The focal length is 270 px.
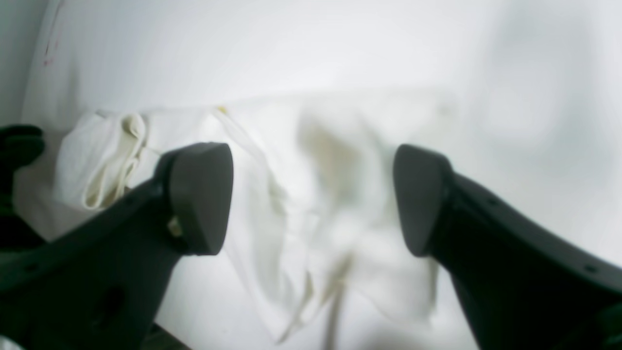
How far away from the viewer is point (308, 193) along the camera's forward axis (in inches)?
8.27

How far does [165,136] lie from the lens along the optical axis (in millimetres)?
308

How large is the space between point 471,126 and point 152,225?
0.562 feet

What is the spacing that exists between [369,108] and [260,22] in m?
0.149

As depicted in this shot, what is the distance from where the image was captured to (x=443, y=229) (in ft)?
0.244

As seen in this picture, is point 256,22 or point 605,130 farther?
point 256,22

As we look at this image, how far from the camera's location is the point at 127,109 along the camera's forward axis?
0.362 metres

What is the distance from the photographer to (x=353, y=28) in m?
0.208

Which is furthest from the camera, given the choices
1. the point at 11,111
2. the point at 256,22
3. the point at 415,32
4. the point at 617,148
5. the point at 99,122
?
the point at 11,111

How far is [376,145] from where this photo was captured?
0.188 metres

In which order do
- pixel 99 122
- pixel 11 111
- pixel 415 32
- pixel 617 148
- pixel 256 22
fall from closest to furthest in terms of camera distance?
pixel 617 148, pixel 415 32, pixel 256 22, pixel 99 122, pixel 11 111

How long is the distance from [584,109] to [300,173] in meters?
0.173

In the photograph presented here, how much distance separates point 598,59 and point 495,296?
0.157 m

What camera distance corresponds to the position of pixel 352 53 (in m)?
0.205

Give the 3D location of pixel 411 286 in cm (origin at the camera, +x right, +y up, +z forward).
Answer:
(6.3, -7.0, 16.7)

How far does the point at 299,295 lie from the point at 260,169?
4.23 inches

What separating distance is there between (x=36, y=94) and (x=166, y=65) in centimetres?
49.5

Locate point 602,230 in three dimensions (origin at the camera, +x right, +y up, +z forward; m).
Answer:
(0.141, -0.027, 0.127)

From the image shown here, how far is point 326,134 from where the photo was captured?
207 mm

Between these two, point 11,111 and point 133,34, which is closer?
point 133,34

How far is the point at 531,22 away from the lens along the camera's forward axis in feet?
0.497

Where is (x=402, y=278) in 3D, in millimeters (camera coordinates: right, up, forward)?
(58, -66, 170)

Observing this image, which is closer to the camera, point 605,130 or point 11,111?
point 605,130
